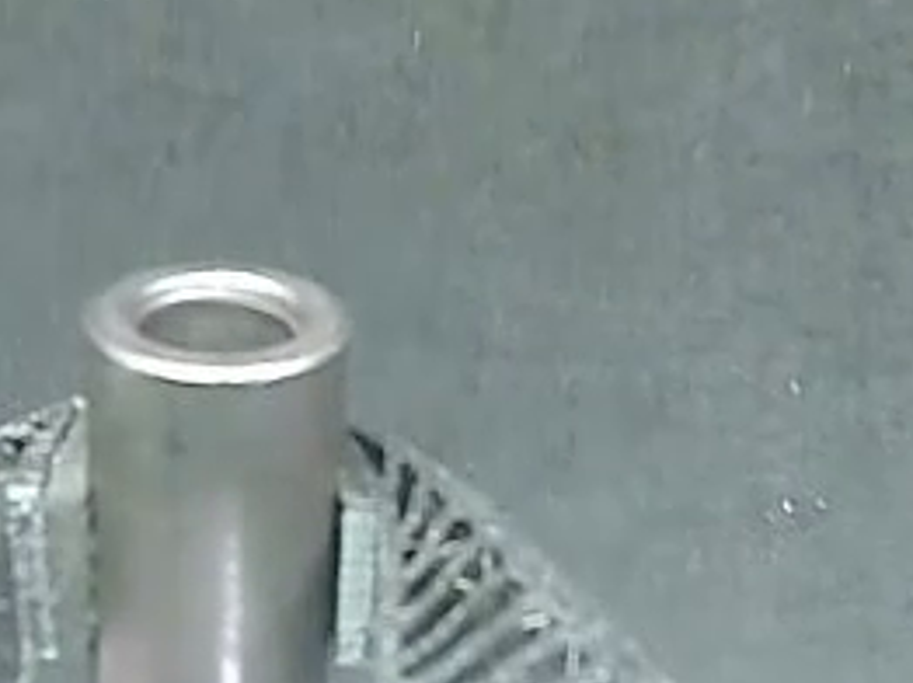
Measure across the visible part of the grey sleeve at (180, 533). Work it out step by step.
Real span ≈ 1.8 cm
Edges: (92, 536), (336, 529)
Span in the image = √((336 - 92)² + (536 - 529)²) = 244 px
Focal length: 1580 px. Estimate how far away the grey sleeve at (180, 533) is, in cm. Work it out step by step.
Depth = focal length · real span / span in the image = 1580 · 1.8 / 244 = 11.7 cm
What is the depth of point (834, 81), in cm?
24.5
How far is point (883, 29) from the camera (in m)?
0.244
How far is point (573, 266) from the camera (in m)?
0.250
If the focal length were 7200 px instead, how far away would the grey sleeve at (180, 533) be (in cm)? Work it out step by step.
Depth = focal length · real span / span in the image = 7200 · 1.8 / 244 = 53.1 cm
